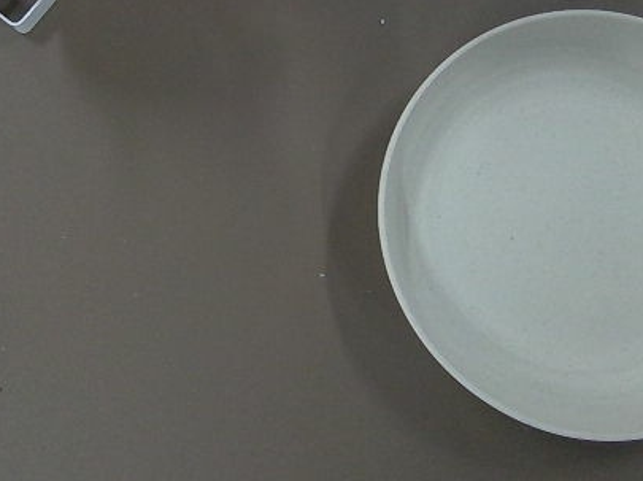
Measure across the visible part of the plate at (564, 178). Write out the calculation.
True size: about 19.6 cm
Edges: (562, 11), (562, 434)
Size in pixels = 434 - 11 = 423 px
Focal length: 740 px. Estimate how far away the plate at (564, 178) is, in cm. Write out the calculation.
Depth = focal length * true size / size in pixels = 740 * 19.6 / 423 = 34.3 cm
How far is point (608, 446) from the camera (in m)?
0.35
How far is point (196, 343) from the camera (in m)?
0.36
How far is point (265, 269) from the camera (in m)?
0.37
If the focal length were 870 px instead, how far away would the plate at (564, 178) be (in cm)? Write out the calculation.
Depth = focal length * true size / size in pixels = 870 * 19.6 / 423 = 40.3 cm
